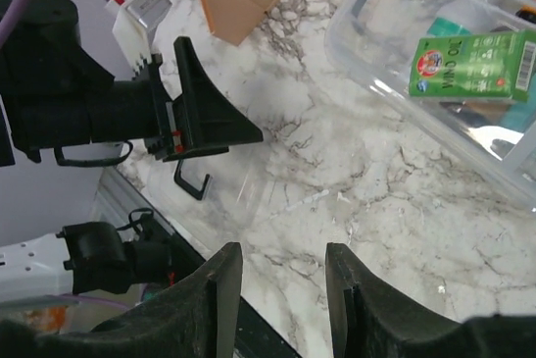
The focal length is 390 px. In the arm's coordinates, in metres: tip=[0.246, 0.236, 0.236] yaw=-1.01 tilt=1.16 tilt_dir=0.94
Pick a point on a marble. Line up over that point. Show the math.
Marble: pixel (349, 174)
Where the gripper would land: (463, 250)
Gap right in the picture ~ -0.107 m
Gap up in the picture ~ 0.080 m
Picture right, in the arm's axes = (cos(yaw), sin(yaw)) = (cos(-1.01), sin(-1.01)) = (0.532, -0.847)
Picture up, in the arm's axes = (-sin(yaw), cos(yaw)) = (0.847, 0.532)
Move = gap right * picture right + gap up * picture up = -0.107 * (0.532, -0.847) + 0.080 * (0.847, 0.532) = (0.011, 0.133) m
New position = tip + move = (0.246, 0.236) + (0.011, 0.133) = (0.257, 0.369) m
Length of the move = sqrt(0.011**2 + 0.133**2) = 0.133 m
Lined up to begin with (within 0.02 m)? 0.133 >= 0.02, so no
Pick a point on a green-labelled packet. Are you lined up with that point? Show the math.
Green-labelled packet: pixel (488, 67)
Where the gripper would land: (463, 250)
Gap right in the picture ~ 0.058 m
Gap up in the picture ~ 0.091 m
Picture right, in the arm's axes = (cos(yaw), sin(yaw)) = (cos(-1.01), sin(-1.01)) = (0.532, -0.847)
Picture up, in the arm's axes = (-sin(yaw), cos(yaw)) = (0.847, 0.532)
Move = gap right * picture right + gap up * picture up = 0.058 * (0.532, -0.847) + 0.091 * (0.847, 0.532) = (0.108, -0.001) m
New position = tip + move = (0.246, 0.236) + (0.108, -0.001) = (0.354, 0.235) m
Length of the move = sqrt(0.108**2 + (-0.001)**2) = 0.108 m
Lined up (within 0.02 m)? 0.108 >= 0.02, so no
